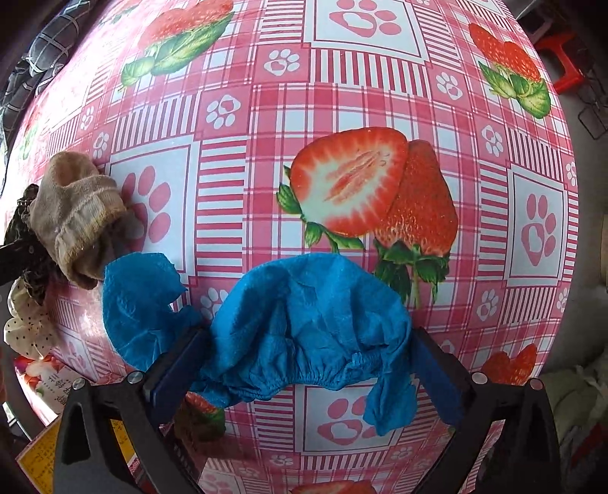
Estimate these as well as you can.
[request] Along the viewing direction, how far away is the blue elasticated cover at (288, 333)? (Unit: inches) A rough figure will do. Answer in JSON.
[reply] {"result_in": 3}
[request] Depth of point (282, 290) from the viewer? (Unit: inches) A rough figure will do. Answer in JSON.
[reply] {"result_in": 3}
[request] Okay, point (319, 425) versus point (245, 305): which one's closer to the camera? Answer in JSON.
[reply] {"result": "point (245, 305)"}
[request] Give me the range from the camera to point (247, 130). (Unit: inches) A rough figure will do. Answer in JSON.
[reply] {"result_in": 3}
[request] At what distance from the camera does point (195, 227) appear? (Unit: inches) A rough figure will do. Answer in JSON.
[reply] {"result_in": 3}
[request] Along the viewing direction, how far away is point (466, 278)? (Unit: inches) A rough figure will do. Answer in JSON.
[reply] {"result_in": 4}
[request] What's the 3D distance the blue elasticated cover at (288, 333) to point (305, 261)? (Unit: inches) A rough figure will do. Answer in JSON.
[reply] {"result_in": 1}
[request] need distance point (245, 305) to point (247, 130)
(Unit: inches) A rough figure will do. Answer in JSON.
[reply] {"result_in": 3}
